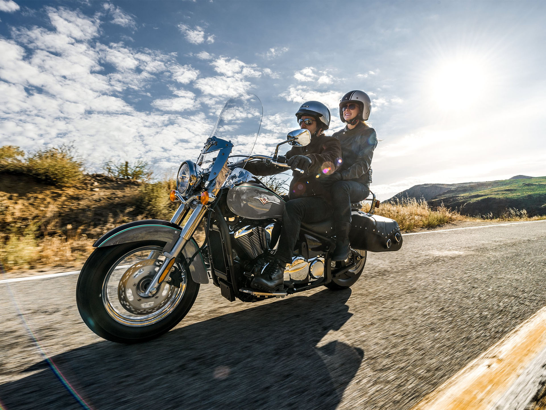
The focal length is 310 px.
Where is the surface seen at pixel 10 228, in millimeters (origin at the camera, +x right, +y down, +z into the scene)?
(-4263, 386, 4988)

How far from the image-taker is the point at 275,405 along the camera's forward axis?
1.48 meters

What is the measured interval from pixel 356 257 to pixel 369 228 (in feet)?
1.26

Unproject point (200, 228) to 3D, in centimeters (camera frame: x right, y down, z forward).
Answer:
(-154, 51, 655)

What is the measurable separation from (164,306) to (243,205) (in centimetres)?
95

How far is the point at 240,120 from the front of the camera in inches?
106

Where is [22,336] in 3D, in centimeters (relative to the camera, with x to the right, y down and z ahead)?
(-166, 87, 203)

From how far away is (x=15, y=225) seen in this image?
5.07 metres

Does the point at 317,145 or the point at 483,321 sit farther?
the point at 317,145

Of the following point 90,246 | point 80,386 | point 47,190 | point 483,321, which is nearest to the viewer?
point 80,386

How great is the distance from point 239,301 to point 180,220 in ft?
3.41

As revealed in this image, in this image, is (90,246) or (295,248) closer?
(295,248)

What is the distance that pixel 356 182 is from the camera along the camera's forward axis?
3365mm

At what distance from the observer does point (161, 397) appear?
150 cm

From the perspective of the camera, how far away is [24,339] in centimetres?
199

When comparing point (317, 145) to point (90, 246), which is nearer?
point (317, 145)

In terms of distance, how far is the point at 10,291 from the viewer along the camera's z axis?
2.91 m

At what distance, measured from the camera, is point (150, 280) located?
7.09 feet

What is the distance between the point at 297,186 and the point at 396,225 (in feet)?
4.14

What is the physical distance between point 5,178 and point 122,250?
248 inches

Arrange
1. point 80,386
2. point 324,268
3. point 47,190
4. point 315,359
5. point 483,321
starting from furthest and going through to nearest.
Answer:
point 47,190, point 324,268, point 483,321, point 315,359, point 80,386

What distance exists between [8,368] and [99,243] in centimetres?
78

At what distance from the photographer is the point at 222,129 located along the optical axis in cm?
267
